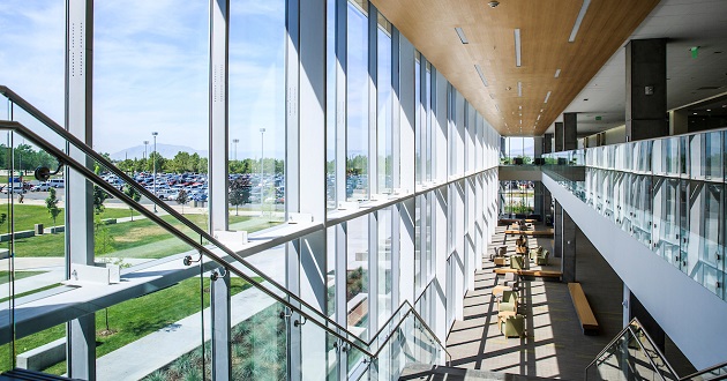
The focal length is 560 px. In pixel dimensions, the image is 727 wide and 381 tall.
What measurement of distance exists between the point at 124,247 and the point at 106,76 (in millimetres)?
1091

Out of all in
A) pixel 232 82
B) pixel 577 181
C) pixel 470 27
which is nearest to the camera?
pixel 232 82

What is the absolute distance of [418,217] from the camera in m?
12.2

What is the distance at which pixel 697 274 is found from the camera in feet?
15.0

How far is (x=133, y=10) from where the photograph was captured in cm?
380

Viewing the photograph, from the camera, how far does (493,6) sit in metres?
6.80

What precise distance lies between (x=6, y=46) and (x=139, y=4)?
45.3 inches

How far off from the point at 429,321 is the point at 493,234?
75.5 ft

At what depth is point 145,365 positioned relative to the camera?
109 inches

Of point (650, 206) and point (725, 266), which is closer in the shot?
point (725, 266)

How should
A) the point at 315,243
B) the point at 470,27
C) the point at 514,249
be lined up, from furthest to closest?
the point at 514,249
the point at 470,27
the point at 315,243

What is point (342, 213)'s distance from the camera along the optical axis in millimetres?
7074

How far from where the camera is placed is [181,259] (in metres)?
3.25

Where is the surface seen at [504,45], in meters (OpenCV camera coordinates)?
(2.30, -2.36, 9.16)

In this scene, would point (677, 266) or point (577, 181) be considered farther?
point (577, 181)

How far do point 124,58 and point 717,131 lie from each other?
4424 millimetres

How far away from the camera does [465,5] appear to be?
6.83m

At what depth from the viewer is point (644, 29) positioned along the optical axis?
31.4 feet

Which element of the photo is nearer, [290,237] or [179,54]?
[179,54]

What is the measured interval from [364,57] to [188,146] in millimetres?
5056

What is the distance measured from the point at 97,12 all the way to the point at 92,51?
1.19ft

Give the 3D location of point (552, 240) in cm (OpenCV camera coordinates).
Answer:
(1149, 306, 3428)

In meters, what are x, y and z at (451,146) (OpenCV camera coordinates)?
(2.77, -1.40, 17.67)
